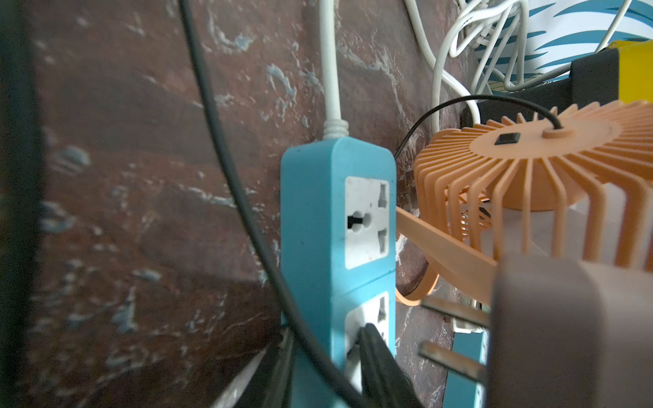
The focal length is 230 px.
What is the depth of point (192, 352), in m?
0.077
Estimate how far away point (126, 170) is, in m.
0.064
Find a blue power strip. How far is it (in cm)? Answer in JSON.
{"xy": [338, 174], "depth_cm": 8.4}
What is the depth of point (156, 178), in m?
0.069
